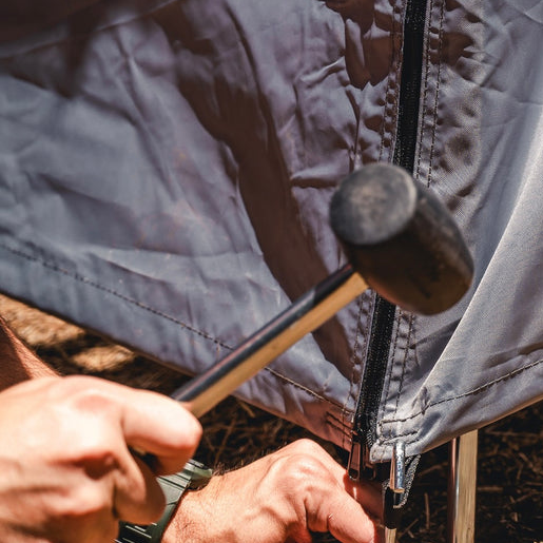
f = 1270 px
Between the black mallet head and the black wristwatch, the object deeper in the scene is the black wristwatch.
Measured in 3D, the distance from the black wristwatch at pixel (x=150, y=536) to the black mallet head at pixel (x=401, y=238) is 27.9 centimetres.
